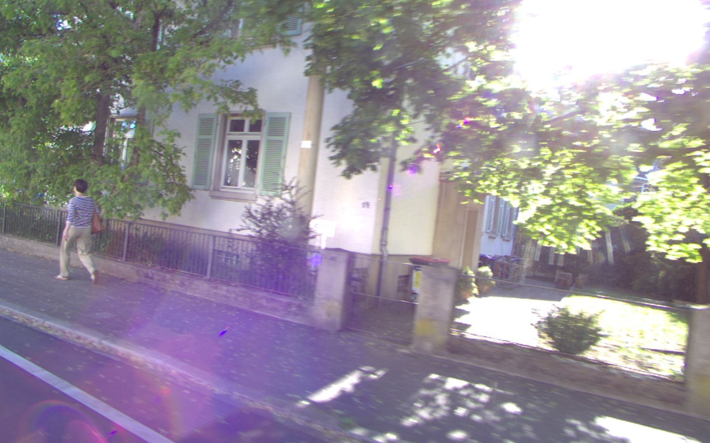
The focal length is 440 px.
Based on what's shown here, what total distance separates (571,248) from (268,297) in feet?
18.7

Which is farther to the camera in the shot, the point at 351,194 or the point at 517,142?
the point at 351,194

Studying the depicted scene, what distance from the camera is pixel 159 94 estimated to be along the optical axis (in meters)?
7.25

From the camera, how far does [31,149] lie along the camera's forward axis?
9601 mm

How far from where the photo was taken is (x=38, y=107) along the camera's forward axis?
25.6 ft

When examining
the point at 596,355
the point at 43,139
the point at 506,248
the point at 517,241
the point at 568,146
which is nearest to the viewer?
the point at 568,146

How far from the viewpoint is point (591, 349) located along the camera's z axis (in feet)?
17.6

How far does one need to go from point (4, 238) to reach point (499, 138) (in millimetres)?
11010

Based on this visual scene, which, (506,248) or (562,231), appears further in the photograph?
(506,248)

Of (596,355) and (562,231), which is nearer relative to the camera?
(596,355)

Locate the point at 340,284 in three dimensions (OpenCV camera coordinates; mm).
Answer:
(-205, 867, 6256)

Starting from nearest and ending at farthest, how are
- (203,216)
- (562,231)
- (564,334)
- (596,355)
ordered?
(564,334), (596,355), (562,231), (203,216)

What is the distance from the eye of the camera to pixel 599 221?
22.9 ft

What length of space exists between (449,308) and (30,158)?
993 centimetres

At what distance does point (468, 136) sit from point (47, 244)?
919cm

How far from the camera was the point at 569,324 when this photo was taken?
552cm

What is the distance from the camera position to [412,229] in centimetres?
994

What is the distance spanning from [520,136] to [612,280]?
19.3m

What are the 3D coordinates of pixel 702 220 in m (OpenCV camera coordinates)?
(5.80, -0.01, 7.56)

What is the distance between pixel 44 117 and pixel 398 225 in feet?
22.6

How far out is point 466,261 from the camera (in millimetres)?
13032

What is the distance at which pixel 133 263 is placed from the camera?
838cm

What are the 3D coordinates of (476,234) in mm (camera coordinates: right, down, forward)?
(3533, 375, 13029)
